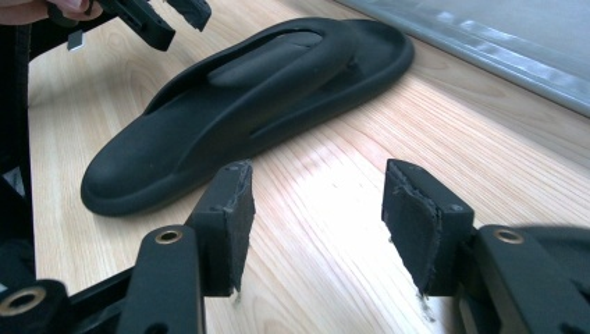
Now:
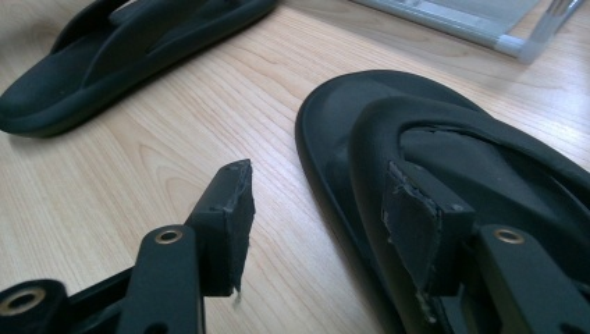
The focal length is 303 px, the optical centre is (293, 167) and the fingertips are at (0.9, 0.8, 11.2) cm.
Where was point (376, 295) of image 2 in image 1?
out of view
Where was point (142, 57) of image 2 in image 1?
[244, 139]
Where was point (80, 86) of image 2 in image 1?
[172, 171]
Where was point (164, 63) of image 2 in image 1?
[267, 143]
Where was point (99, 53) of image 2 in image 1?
[198, 138]
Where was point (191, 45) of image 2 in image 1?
[300, 123]
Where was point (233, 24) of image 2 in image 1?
[352, 98]
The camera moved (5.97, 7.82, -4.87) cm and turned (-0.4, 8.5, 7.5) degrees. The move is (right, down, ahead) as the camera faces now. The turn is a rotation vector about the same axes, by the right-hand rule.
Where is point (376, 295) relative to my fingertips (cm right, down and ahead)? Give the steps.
Match in image 1: out of view, so can't triangulate
Depth ≈ 13.8 cm
Right of the camera = (x − centre x) × depth ÷ focal length = (376 − 293) × 13.8 ÷ 303 = 3.8 cm
Down from the camera = (y − centre y) × depth ÷ focal length = (295 − 167) × 13.8 ÷ 303 = 5.8 cm
From the fingertips = (right, down, depth) − fingertips = (3.8, 5.8, 13.8) − (0.9, 0.8, 11.2) = (2.9, 5.0, 2.6) cm
Between the fingers? no
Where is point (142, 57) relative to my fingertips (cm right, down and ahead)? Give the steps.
Match in image 1: (244, 139)
Lens distortion: small
Corrected for the turn = (244, 139) rotated by (0.4, -8.5, -7.5) degrees = (193, 146)
Disparity in y = 146 − 57 = 89 px
Pixels from centre = 146 − 167 = -21 px
Depth = (focal length × move down − pixels from centre × move ahead) ÷ disparity = (303 × 7.82 − (-21) × (-4.87)) ÷ 89 = (2369.46 − 102.27) ÷ 89 = 2267.19 ÷ 89 = 25.5 cm
Right of the camera = (x − centre x) × depth ÷ focal length = (142 − 293) × 25.5 ÷ 303 = -12.7 cm
Down from the camera = (y − centre y) × depth ÷ focal length = (57 − 167) × 25.5 ÷ 303 = -9.3 cm
From the fingertips = (right, down, depth) − fingertips = (-12.7, -9.3, 25.5) − (0.9, 0.8, 11.2) = (-13.6, -10.1, 14.3) cm
Between the fingers? no
